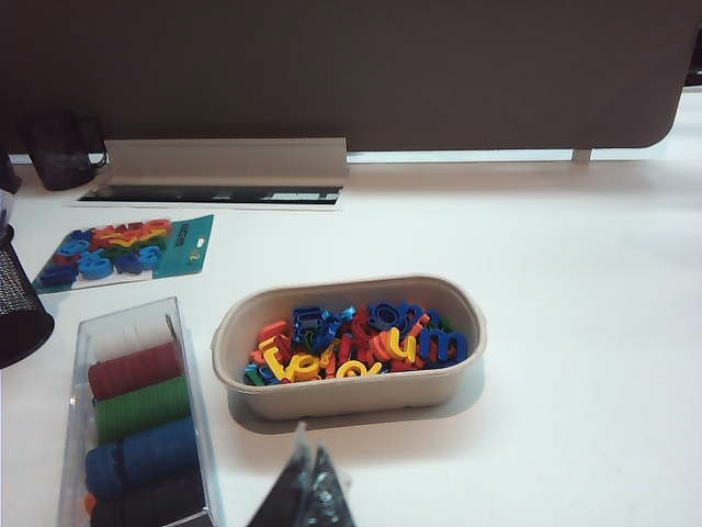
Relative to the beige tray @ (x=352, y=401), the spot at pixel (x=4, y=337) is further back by 8.3 cm.
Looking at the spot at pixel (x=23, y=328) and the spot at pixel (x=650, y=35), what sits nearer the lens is the spot at pixel (x=23, y=328).
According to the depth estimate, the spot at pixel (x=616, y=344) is 39.0 cm from the camera.
